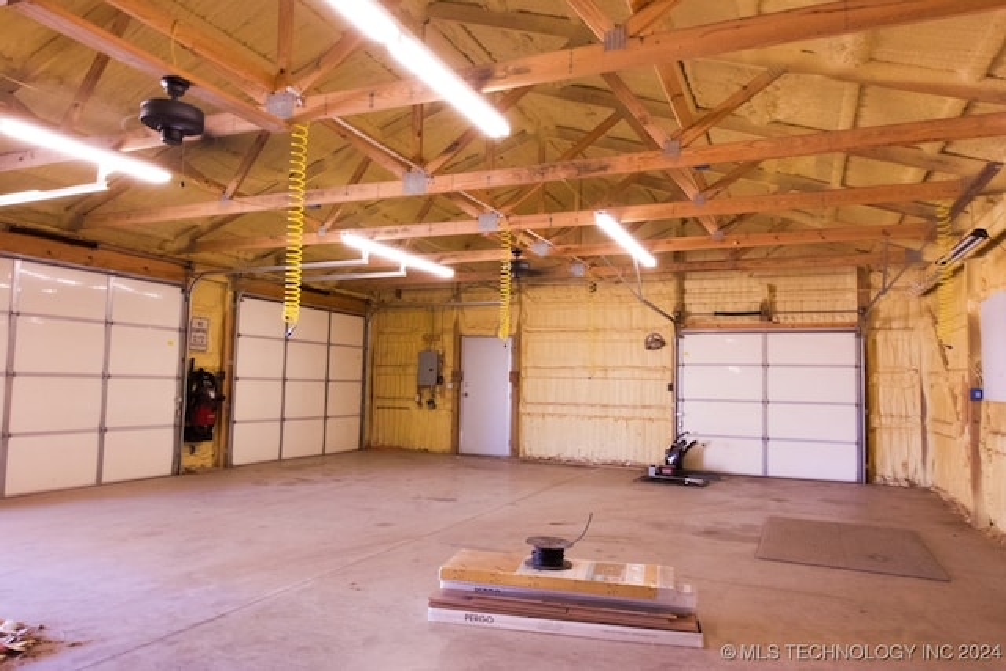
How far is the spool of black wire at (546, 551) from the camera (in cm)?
429.3
